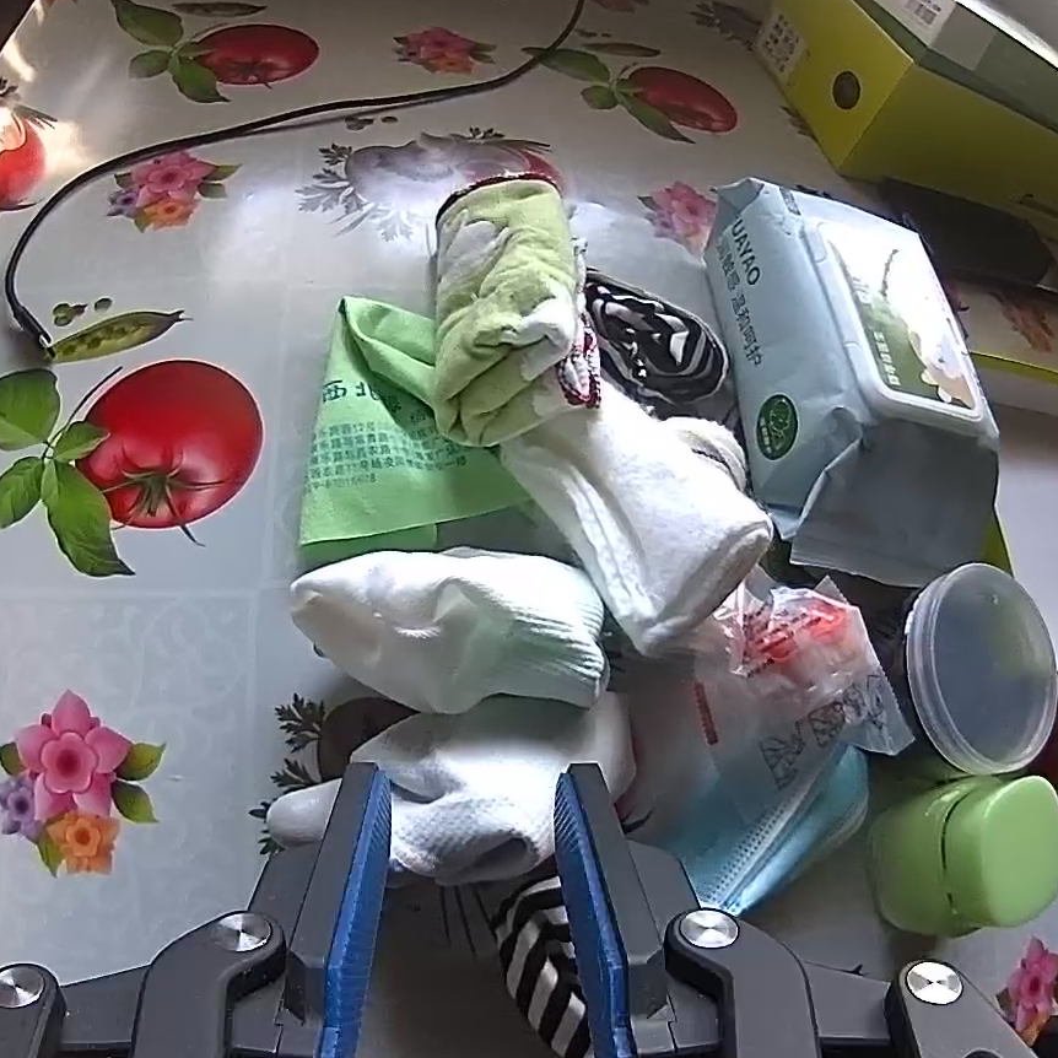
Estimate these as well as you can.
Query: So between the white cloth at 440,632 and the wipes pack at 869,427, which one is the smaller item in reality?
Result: white cloth
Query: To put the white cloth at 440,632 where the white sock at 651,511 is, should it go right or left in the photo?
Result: right
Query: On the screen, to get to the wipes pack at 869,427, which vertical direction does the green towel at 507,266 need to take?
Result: down
